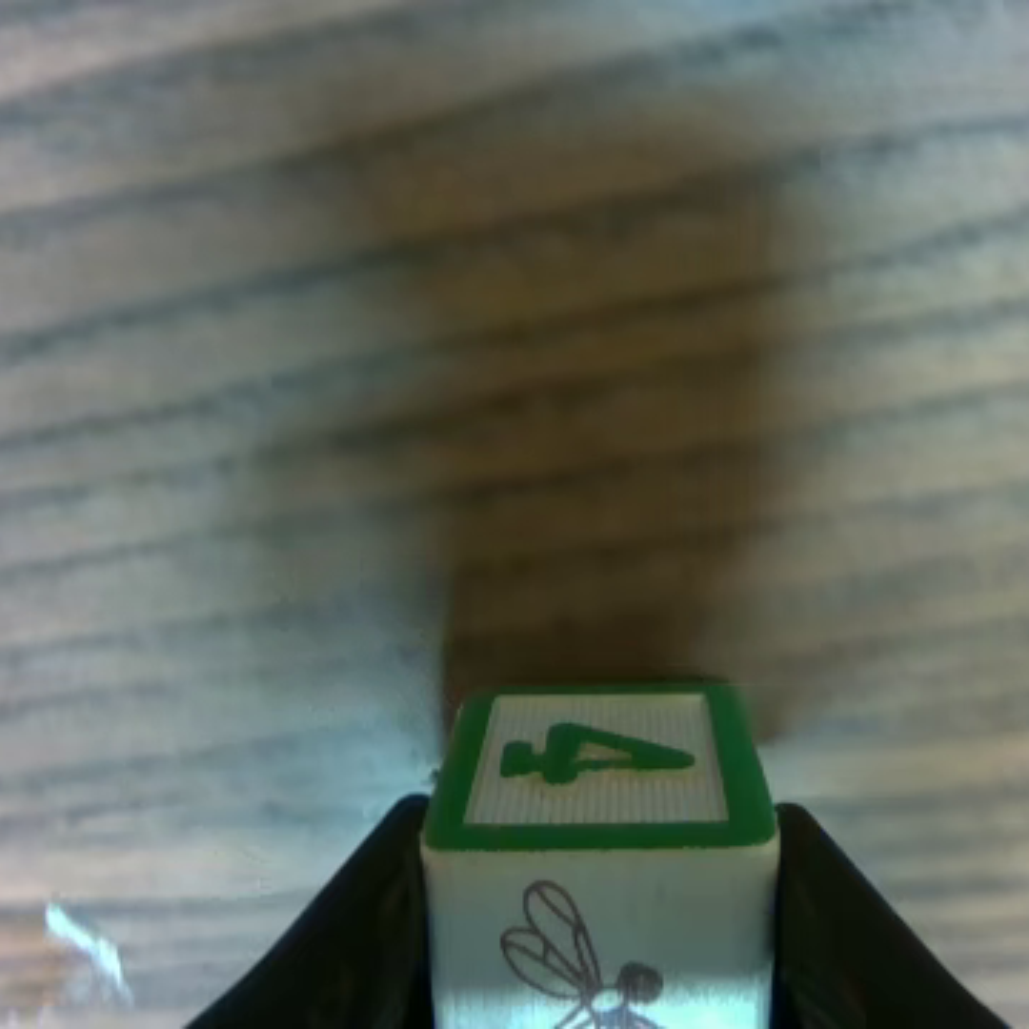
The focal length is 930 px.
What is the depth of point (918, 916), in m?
0.118
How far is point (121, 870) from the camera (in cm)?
11.0
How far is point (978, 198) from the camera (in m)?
0.088
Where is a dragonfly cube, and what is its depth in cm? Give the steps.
Position in the image: (601, 818)
Edges: (424, 856), (776, 856)
Apparent size = 776 - 424 = 352 px
Physical size: about 2.9 cm
Depth = focal length * physical size / apparent size = 930 * 2.9 / 352 = 7.7 cm
